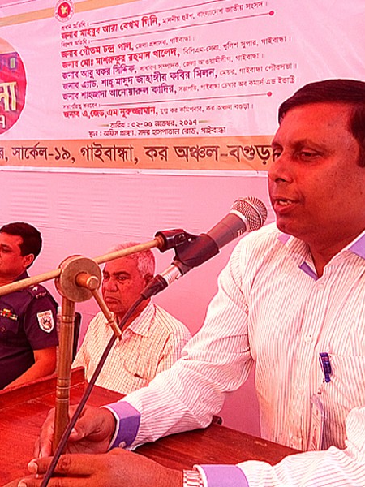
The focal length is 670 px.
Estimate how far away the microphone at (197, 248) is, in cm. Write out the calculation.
Edge pixels: (141, 293), (267, 212)
Actual size across the line of sight ≈ 25.0 cm
Size in pixels = √((267 − 141)² + (293 − 212)²) = 150 px
Distance from the camera = focal length × actual size ÷ size in pixels = 670 × 25.0 ÷ 150 = 111.7 cm
